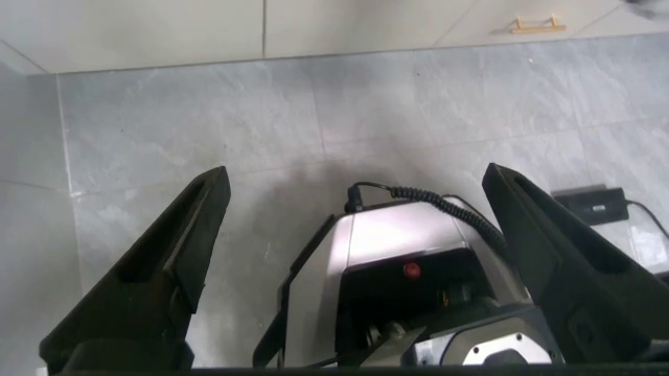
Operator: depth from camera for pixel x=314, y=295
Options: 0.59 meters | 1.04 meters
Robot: 0.59 meters
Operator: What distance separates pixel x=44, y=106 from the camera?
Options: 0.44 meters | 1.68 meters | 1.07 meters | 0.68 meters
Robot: 0.68 meters
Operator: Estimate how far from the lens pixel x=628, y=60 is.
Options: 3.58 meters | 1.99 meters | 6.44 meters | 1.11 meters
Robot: 1.11 meters
